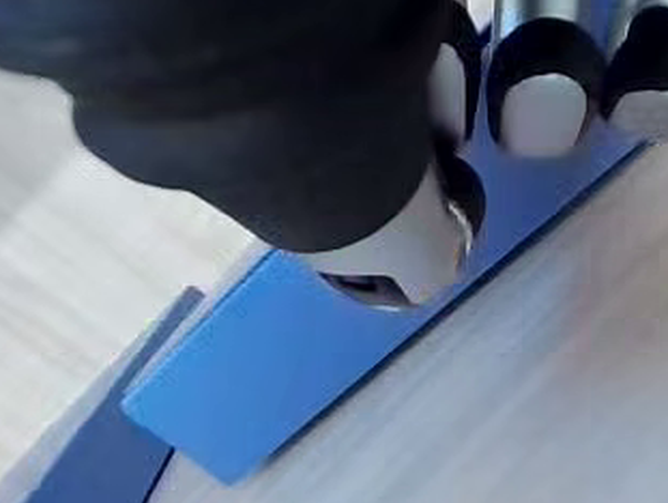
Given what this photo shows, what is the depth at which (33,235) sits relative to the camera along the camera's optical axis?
0.429 m

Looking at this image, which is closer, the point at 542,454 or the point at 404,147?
the point at 404,147

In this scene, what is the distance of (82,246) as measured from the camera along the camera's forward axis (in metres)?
0.428

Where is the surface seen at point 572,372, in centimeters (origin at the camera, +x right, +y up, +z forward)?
(4.9, -2.5, 12.9)

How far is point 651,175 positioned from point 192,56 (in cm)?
14.0

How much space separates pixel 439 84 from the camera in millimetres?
90

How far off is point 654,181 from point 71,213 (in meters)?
0.359

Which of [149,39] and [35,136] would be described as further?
[35,136]

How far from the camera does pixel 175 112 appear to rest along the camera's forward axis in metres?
0.062

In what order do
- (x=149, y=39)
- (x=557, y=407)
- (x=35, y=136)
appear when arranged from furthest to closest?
(x=35, y=136) → (x=557, y=407) → (x=149, y=39)

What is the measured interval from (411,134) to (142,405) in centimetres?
16.5

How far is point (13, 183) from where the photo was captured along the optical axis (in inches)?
16.60

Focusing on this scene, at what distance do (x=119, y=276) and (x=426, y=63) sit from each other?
38.9 centimetres

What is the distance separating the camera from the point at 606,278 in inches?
5.66

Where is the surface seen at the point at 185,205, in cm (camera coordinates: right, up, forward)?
(-9.0, 2.9, 41.7)

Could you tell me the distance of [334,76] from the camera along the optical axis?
0.202 feet

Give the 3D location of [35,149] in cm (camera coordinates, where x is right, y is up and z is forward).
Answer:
(-17.6, 6.2, 41.4)

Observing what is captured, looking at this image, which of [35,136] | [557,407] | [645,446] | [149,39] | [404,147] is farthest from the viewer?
[35,136]

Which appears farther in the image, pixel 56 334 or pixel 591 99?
pixel 56 334

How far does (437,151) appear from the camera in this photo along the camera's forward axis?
0.093m

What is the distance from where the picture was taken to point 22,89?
407mm

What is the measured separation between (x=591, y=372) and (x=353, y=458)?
0.076 m
